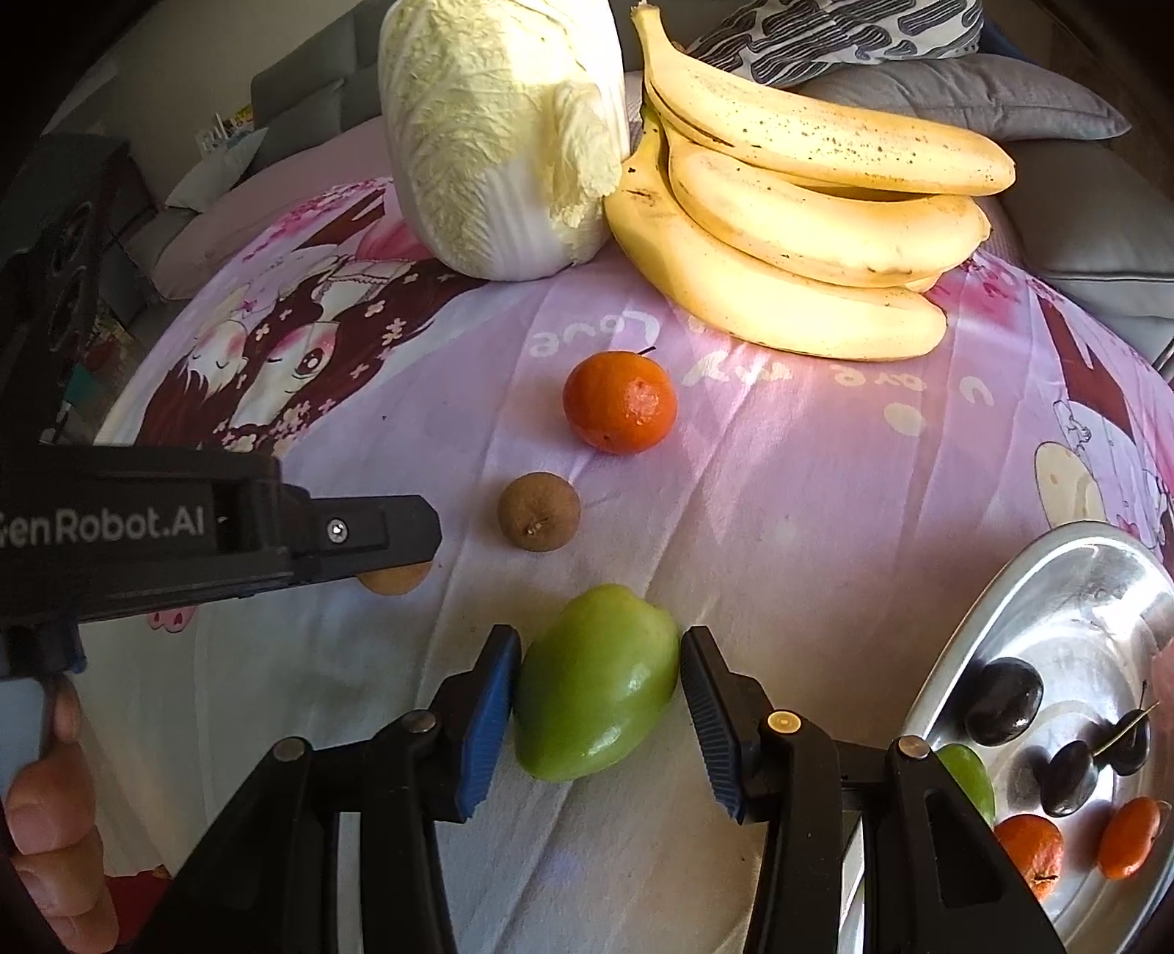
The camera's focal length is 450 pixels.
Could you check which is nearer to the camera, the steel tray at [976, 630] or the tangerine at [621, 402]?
steel tray
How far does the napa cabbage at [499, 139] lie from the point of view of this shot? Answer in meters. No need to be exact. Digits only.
0.12
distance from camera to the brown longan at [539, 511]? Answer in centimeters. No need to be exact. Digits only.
13
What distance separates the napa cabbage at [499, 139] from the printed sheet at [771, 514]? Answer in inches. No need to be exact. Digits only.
6
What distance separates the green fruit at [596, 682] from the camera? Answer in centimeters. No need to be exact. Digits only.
10
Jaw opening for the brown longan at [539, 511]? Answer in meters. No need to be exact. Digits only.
0.03
